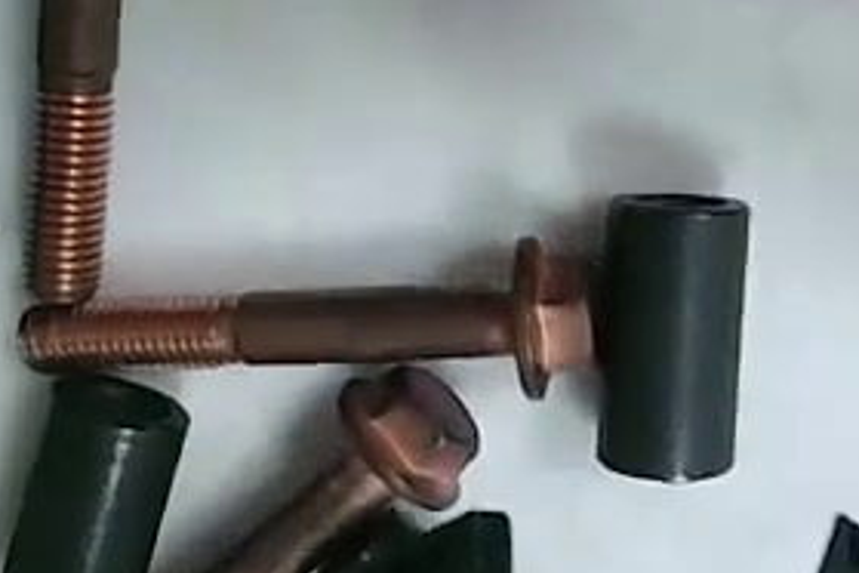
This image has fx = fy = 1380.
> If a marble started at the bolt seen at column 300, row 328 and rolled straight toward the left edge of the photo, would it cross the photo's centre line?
No.
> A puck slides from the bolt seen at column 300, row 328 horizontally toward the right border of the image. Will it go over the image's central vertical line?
Yes.
